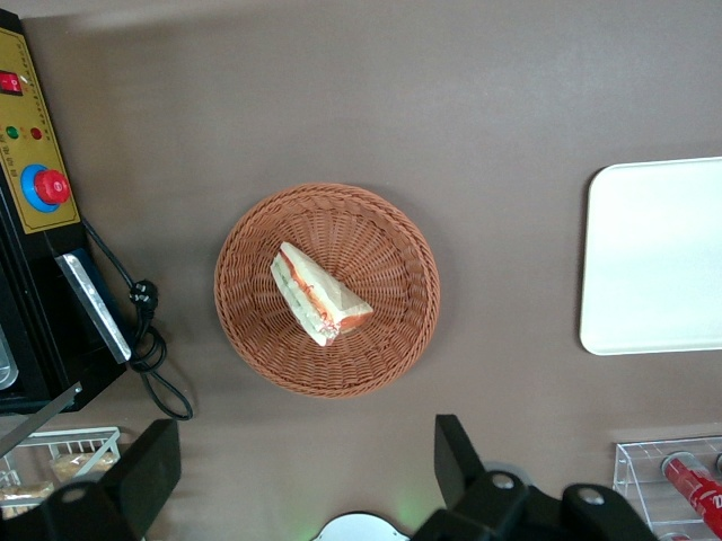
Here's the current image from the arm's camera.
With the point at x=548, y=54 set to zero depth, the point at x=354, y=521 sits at 195 millimetres.
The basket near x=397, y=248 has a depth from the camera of 586 millimetres.
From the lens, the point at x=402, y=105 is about 551 millimetres away.
